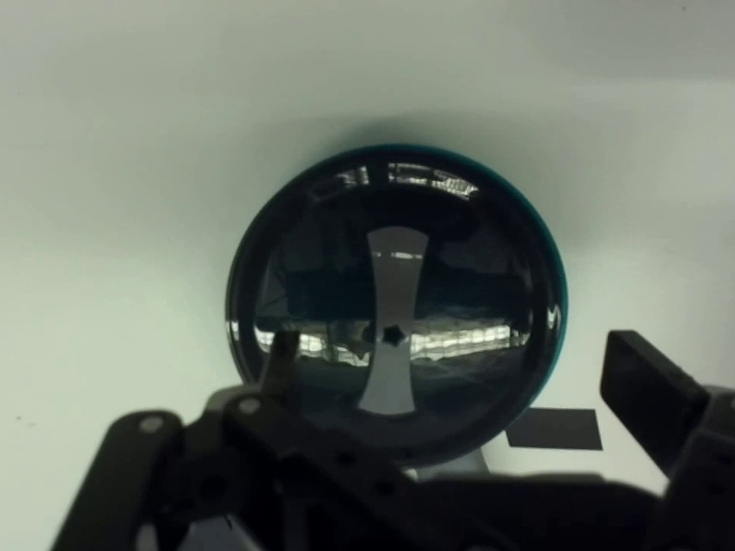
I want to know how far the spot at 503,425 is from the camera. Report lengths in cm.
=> 21.4cm
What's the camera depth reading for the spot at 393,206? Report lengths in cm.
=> 19.5cm
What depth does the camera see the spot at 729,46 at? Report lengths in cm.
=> 19.3cm
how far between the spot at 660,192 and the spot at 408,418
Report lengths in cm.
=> 12.3cm
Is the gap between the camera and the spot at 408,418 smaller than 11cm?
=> no
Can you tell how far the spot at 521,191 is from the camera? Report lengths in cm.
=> 20.8cm
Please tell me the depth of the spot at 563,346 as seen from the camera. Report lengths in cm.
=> 22.1cm
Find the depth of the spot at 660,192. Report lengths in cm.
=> 20.6cm
